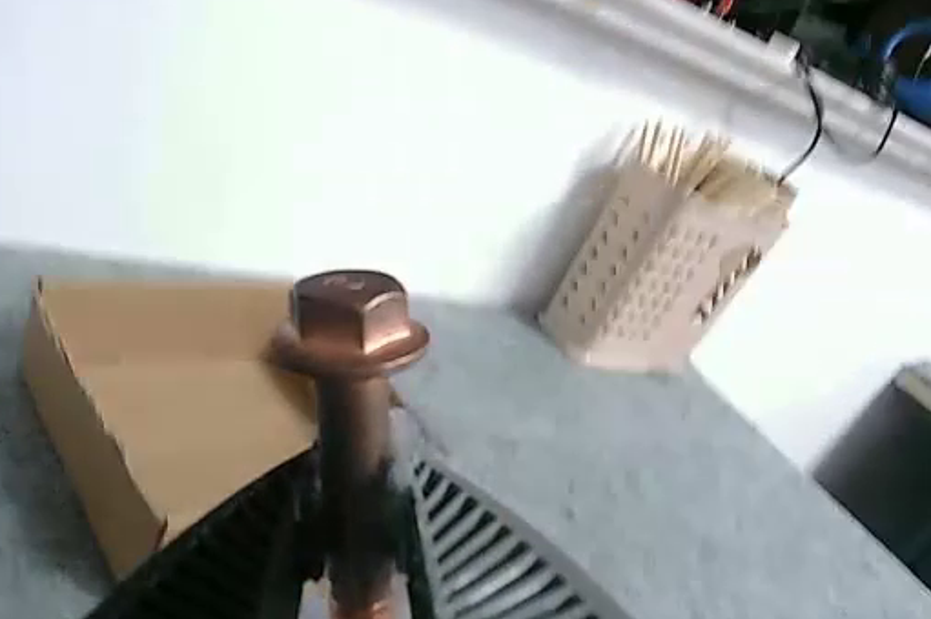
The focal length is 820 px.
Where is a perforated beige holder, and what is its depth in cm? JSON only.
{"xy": [665, 257], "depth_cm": 66.3}
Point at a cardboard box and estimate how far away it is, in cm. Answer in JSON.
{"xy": [164, 410], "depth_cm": 41.0}
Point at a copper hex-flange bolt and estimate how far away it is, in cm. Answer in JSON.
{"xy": [350, 334], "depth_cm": 10.8}
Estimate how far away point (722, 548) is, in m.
0.538
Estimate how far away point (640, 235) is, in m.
0.661
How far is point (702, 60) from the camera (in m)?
0.612
